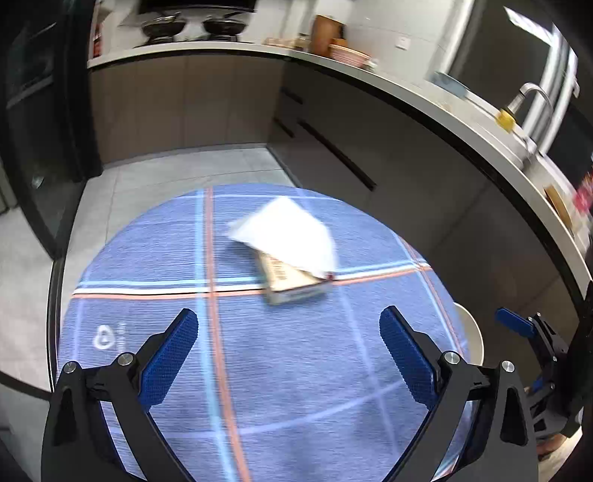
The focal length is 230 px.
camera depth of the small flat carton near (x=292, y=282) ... 23.5 cm
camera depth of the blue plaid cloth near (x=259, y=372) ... 19.5 cm
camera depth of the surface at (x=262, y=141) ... 160.9 cm
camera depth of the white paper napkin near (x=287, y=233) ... 26.6 cm
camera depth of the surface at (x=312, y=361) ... 21.4 cm
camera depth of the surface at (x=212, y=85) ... 111.5 cm
